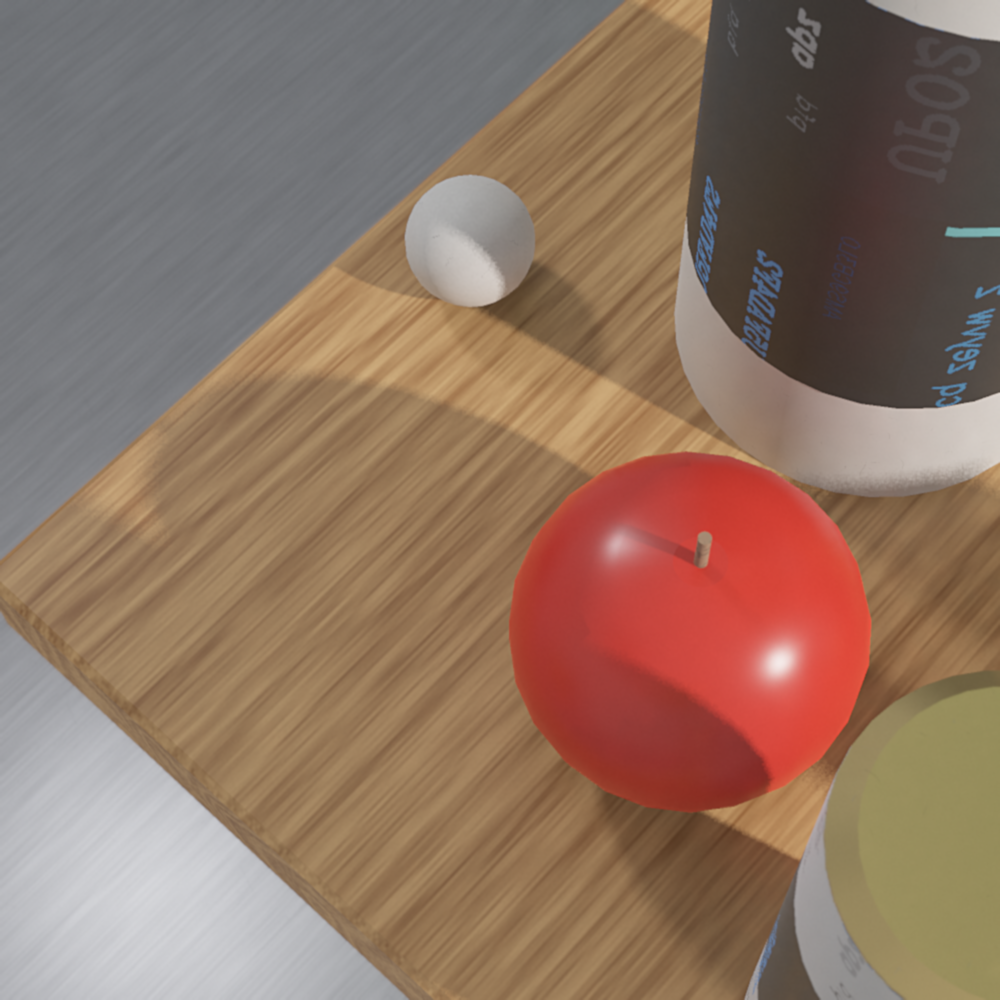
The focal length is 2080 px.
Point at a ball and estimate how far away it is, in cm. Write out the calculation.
Location: (470, 241)
Edges: (470, 175), (470, 306)
Span in the image = 306 - 175 = 131 px
True span ≈ 2.9 cm
Depth = focal length * true span / span in the image = 2080 * 2.9 / 131 = 46.0 cm
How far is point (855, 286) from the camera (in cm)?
38.2
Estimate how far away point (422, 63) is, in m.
1.668
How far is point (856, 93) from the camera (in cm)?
33.6
